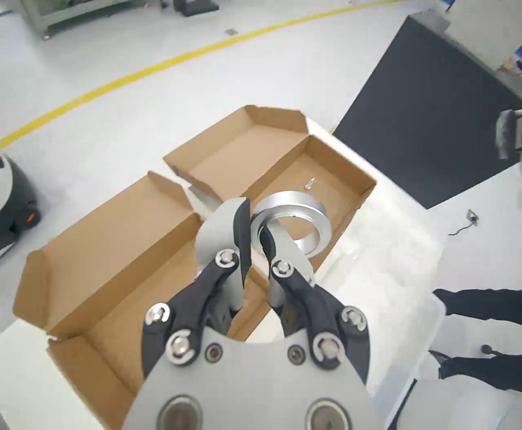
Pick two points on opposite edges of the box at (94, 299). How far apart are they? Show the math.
Real size ~ 41.8 cm
Edge pixels: (60, 370), (156, 174)
Size in pixels = sqrt((156 - 60)**2 + (370 - 174)**2) = 218 px
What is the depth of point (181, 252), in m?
0.41
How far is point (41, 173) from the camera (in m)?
1.14
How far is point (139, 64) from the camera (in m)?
1.63
